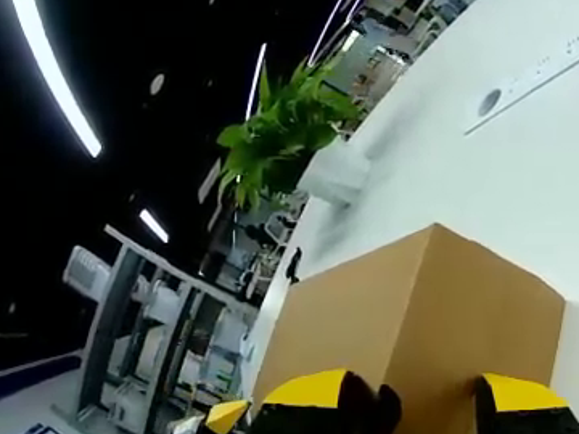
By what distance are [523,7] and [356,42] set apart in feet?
17.201

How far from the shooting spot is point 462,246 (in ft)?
0.379

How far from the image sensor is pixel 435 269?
112 millimetres

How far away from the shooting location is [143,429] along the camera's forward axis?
200.4cm

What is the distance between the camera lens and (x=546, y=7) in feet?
0.928

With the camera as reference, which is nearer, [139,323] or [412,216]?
[412,216]

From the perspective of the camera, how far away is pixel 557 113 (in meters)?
0.201

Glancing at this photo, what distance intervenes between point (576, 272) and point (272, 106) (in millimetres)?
653

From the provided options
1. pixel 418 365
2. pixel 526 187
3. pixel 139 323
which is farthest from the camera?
pixel 139 323

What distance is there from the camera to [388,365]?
0.330 feet

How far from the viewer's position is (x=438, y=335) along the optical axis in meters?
0.105

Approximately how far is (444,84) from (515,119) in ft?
1.063

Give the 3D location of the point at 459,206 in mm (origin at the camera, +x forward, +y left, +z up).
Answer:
(297, -162, 11)

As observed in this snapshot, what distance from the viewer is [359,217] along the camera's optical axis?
65.0 centimetres

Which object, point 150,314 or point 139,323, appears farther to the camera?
point 139,323

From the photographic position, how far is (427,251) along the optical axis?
11.4 cm

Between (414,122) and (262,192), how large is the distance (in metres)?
0.371

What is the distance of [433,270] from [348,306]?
65mm

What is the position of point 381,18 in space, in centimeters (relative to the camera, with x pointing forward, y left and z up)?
(491.5, -132.1, 339.0)

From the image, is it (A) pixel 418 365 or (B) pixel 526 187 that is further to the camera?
(B) pixel 526 187

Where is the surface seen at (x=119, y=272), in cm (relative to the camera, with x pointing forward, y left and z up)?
(227.3, 129.2, -38.0)

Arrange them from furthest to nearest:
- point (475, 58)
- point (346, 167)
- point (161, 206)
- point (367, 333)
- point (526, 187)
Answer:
point (161, 206) → point (346, 167) → point (475, 58) → point (526, 187) → point (367, 333)

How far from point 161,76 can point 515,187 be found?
12.193 feet
